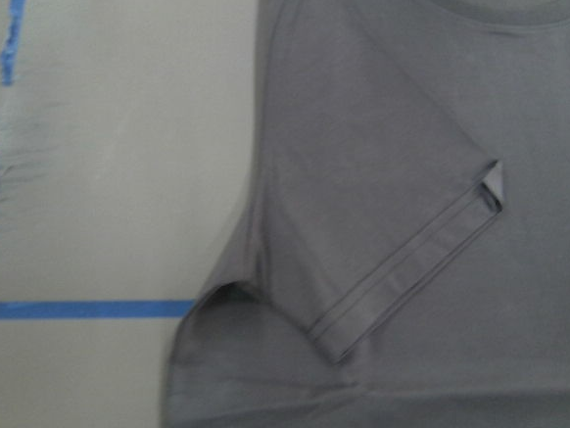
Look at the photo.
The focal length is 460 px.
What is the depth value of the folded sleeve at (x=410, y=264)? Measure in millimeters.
278mm from the camera.
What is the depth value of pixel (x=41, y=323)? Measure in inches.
The depth is 9.9in.
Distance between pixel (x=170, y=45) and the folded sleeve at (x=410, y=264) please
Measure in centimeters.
Roughly 21.6cm in a straight line.
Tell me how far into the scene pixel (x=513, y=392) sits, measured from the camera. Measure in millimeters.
Somewhere near 259mm.
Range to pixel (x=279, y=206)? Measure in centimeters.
28.4cm, roughly.
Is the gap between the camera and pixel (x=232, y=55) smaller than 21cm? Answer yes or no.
no
